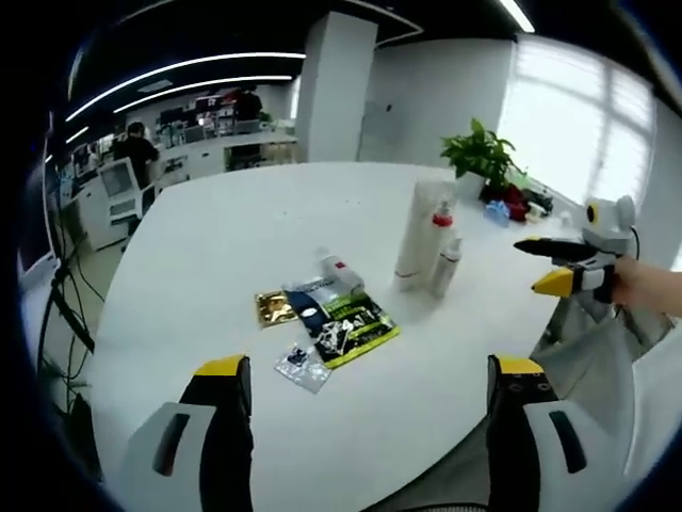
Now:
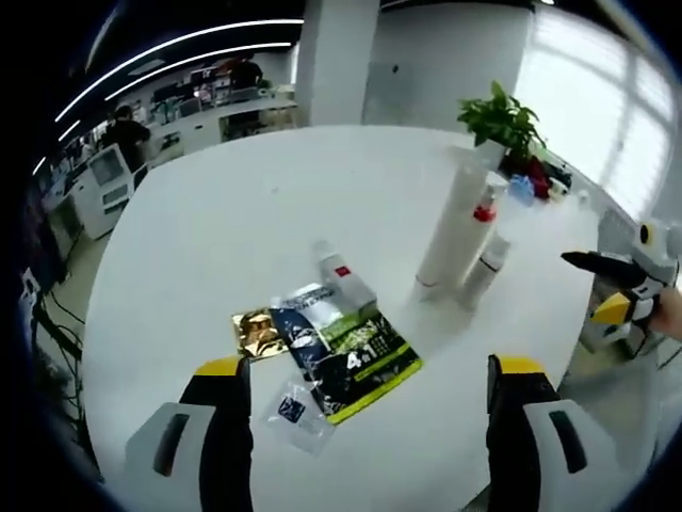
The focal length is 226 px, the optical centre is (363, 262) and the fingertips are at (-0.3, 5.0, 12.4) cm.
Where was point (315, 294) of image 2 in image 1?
[319, 283]
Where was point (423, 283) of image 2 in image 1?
[399, 274]
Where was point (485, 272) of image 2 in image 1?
[446, 265]
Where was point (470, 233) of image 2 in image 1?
[432, 235]
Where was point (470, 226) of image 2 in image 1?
[431, 230]
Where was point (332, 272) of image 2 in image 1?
[332, 266]
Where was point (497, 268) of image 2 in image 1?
[454, 259]
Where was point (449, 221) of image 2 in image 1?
[414, 226]
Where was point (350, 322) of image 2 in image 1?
[344, 300]
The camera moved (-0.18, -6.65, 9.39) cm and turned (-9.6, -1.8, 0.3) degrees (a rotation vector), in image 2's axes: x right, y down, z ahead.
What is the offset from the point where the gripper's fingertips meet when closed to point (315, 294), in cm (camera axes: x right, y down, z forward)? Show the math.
Same point in image 1: (319, 283)
Lens distortion: small
Without the rotation = (319, 283) rotated by (9.6, 1.8, -0.3) degrees = (326, 245)
Disparity in y = 245 - 294 = -49 px
Pixels from centre = 245 - 262 = -17 px
Depth = (focal length · move down - pixels from centre · move ahead) / disparity = (226 · (-6.65) - (-17) · 9.39) / (-49) = (-1502.9 - (-159.63)) / (-49) = -1343.27 / (-49) = 27.4 cm
Right of the camera = (x - centre x) · depth / focal length = (315 - 363) · 27.4 / 226 = -5.8 cm
Down from the camera = (y - centre y) · depth / focal length = (294 - 262) · 27.4 / 226 = 3.9 cm
Offset = (right, down, depth) - fingertips = (-5.8, 3.9, 27.4) - (-0.3, 5.0, 12.4) = (-5.5, -1.1, 15.0) cm
Is that point where the fingertips would close? no
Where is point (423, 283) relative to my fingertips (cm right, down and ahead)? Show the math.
Same point in image 1: (399, 274)
Lens distortion: small
Without the rotation = (399, 274) rotated by (9.6, 1.8, -0.3) degrees = (407, 236)
Disparity in y = 236 - 283 = -47 px
Pixels from centre = 236 - 262 = -26 px
Depth = (focal length · move down - pixels from centre · move ahead) / disparity = (226 · (-6.65) - (-26) · 9.39) / (-47) = (-1502.9 - (-244.14)) / (-47) = -1258.76 / (-47) = 26.8 cm
Right of the camera ≈ 7.4 cm
Down from the camera ≈ 2.5 cm
Offset = (right, down, depth) - fingertips = (7.4, 2.5, 26.8) - (-0.3, 5.0, 12.4) = (7.7, -2.5, 14.4) cm
Is that point where the fingertips would close? no
